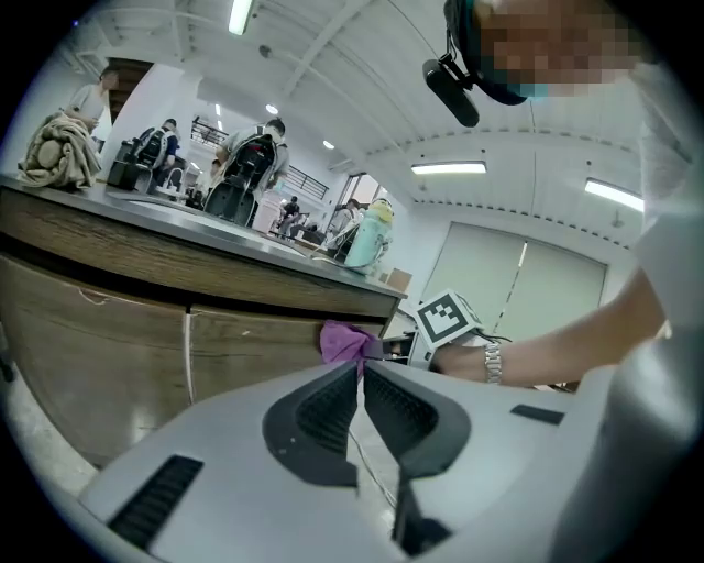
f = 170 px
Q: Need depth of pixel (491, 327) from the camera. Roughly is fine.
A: 2613 millimeters.
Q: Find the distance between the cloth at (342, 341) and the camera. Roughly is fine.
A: 275 millimeters.
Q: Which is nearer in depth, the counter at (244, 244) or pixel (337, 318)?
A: The counter at (244, 244).
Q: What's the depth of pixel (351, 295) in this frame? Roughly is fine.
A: 286 millimeters.
